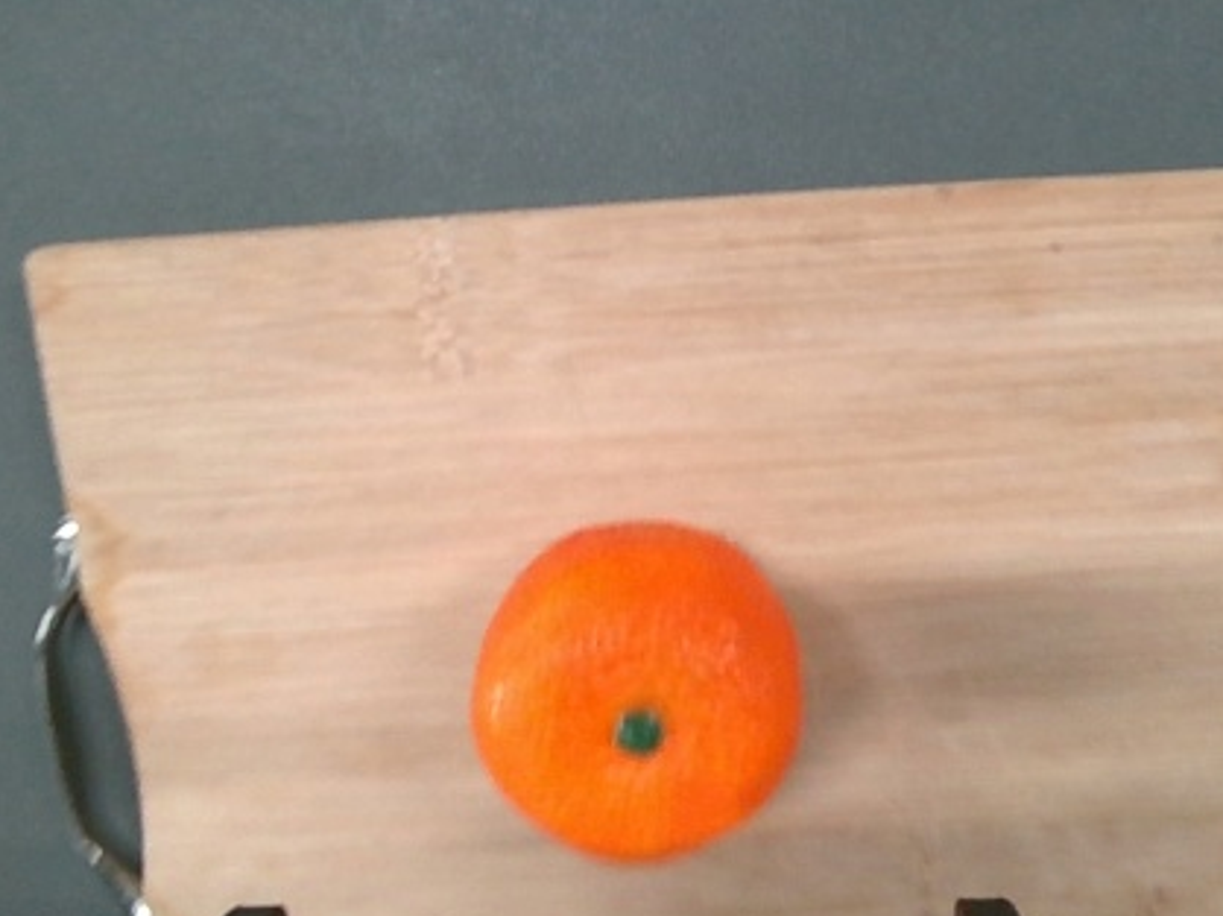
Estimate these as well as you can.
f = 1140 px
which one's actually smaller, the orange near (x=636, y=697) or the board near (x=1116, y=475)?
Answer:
orange
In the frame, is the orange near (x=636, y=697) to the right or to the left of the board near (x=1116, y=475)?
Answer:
left
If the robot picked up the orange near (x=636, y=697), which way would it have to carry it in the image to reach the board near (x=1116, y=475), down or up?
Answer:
up
